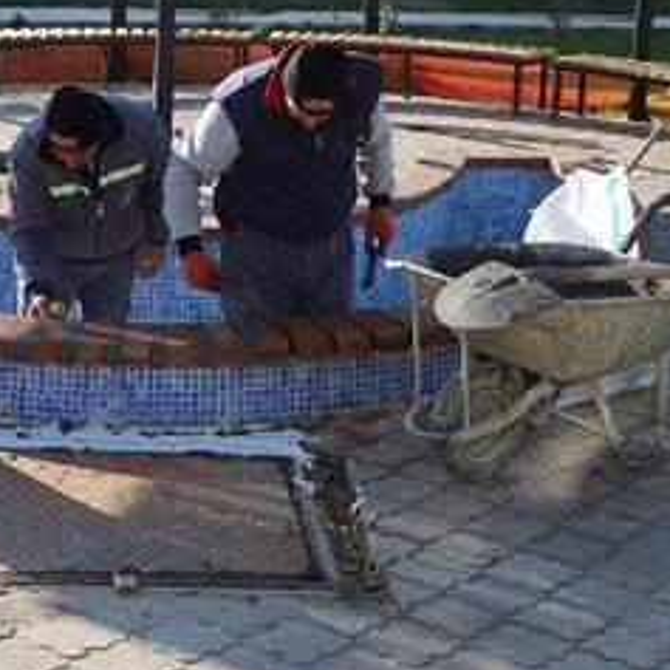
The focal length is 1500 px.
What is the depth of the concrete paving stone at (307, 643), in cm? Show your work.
Edges: (256, 652), (349, 639)
Real size ~ 23.6 cm
Apparent size = sqrt((349 - 256)**2 + (652 - 639)**2) = 94 px
Distance from the camera = focal length * real size / apparent size = 1500 * 23.6 / 94 = 376.6 cm
